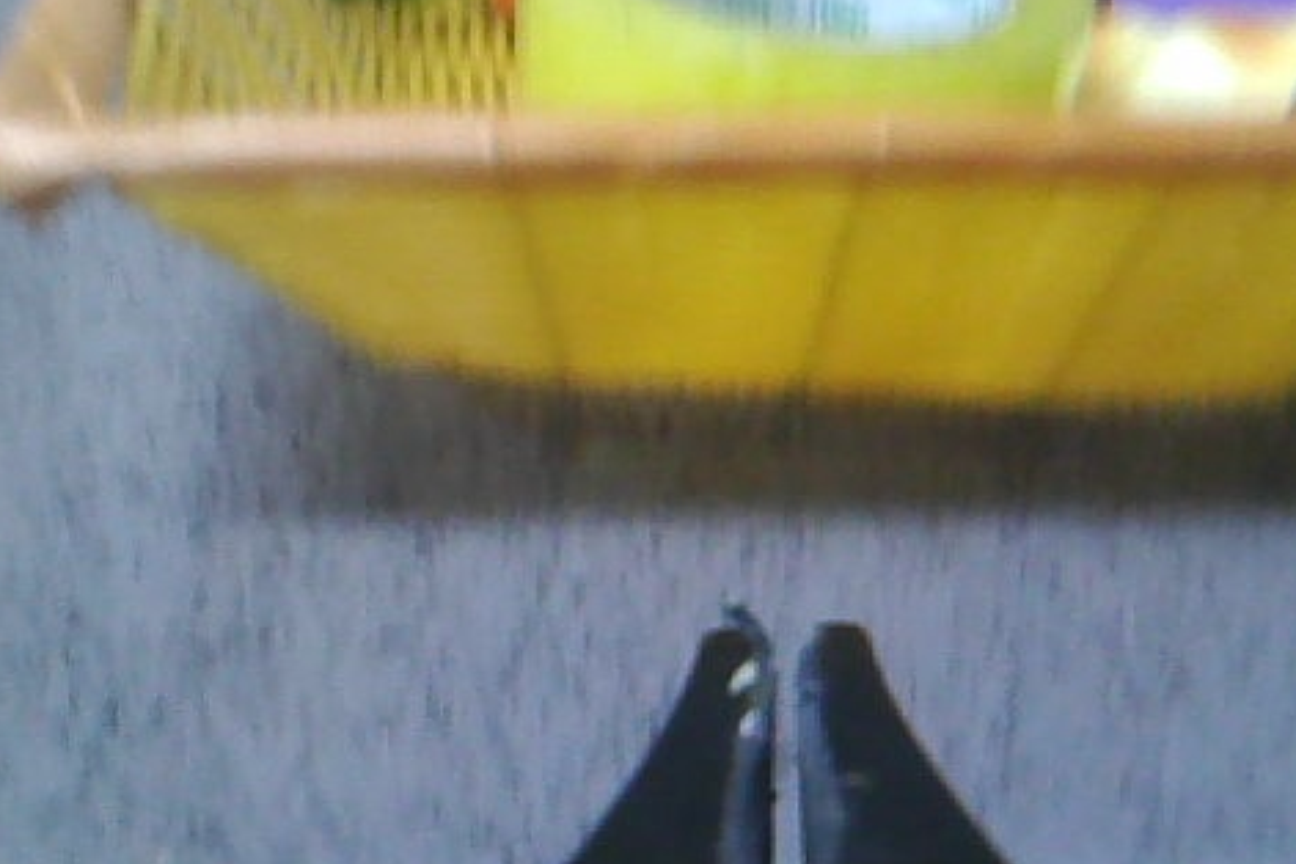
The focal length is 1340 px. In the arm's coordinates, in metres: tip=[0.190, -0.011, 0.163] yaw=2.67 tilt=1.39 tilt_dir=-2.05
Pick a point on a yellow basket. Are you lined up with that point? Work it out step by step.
Yellow basket: at (791, 262)
Going straight down, the gripper lands: below the image
Gap right in the image ≈ 0.004 m
Gap up in the image ≈ 0.089 m
Image right, in the arm's axes = (cos(yaw), sin(yaw)) = (cos(2.67), sin(2.67)) = (-0.891, 0.454)
Image up, in the arm's axes = (-sin(yaw), cos(yaw)) = (-0.454, -0.891)
Move = gap right × image right + gap up × image up = 0.004 × (-0.891, 0.454) + 0.089 × (-0.454, -0.891) = (-0.044, -0.077) m
Goal = tip + move = (0.190, -0.011) + (-0.044, -0.077) = (0.146, -0.088) m
Length of the move = √((-0.044)² + (-0.077)²) = 0.089 m
Lined up (within 0.02 m)? 0.089 ≥ 0.02, so no
